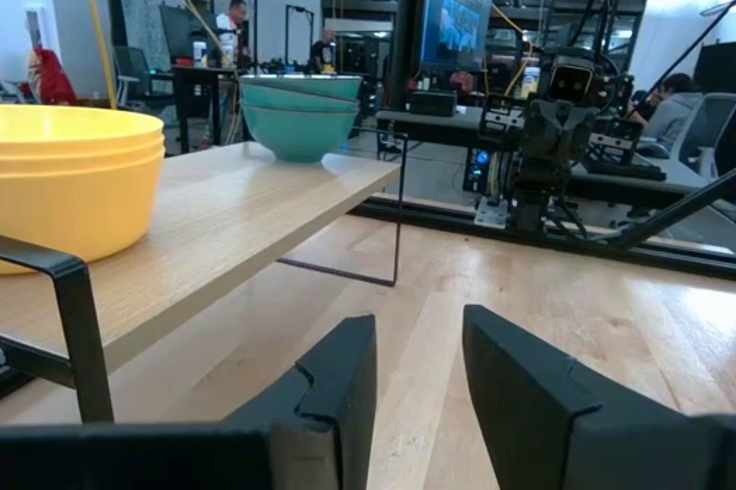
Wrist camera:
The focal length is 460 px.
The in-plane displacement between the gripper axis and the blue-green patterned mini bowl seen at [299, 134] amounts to 82 millimetres left and 4 millimetres up.
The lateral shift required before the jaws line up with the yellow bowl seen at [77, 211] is 143 millimetres left.
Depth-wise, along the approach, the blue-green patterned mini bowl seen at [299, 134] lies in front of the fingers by 350 millimetres.
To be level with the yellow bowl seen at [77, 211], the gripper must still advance 97 millimetres.
